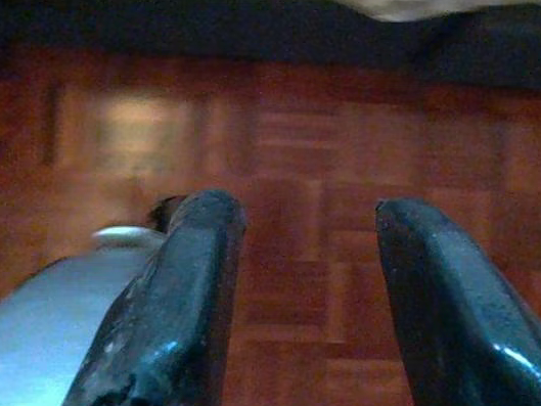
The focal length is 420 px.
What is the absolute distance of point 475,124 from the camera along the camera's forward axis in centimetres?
72.4

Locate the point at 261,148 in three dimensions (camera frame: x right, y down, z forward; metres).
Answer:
(-0.015, -0.086, 0.652)

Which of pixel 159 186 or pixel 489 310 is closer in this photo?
pixel 489 310

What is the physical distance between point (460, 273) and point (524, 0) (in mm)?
473

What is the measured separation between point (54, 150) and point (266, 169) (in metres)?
0.326

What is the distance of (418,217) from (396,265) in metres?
0.013

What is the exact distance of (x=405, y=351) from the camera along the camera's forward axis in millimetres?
85

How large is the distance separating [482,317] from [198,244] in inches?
1.73

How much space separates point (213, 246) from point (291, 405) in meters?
0.697

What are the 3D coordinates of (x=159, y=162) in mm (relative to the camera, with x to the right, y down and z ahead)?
(-172, -64, 647)

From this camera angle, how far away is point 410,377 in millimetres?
83

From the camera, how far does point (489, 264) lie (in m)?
0.066

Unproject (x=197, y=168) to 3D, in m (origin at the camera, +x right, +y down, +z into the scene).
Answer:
(-0.112, -0.055, 0.648)

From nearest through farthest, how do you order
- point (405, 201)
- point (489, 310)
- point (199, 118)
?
point (489, 310)
point (405, 201)
point (199, 118)

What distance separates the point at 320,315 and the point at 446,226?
0.625 m

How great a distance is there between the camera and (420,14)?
427 millimetres

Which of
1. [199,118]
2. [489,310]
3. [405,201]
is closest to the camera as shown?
[489,310]

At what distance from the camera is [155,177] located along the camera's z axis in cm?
64.7

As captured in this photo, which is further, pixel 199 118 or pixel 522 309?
pixel 199 118

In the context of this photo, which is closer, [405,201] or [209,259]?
[209,259]

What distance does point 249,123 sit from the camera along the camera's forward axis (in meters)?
0.649

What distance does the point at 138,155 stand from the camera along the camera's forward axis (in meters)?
0.647

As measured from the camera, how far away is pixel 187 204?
0.288ft
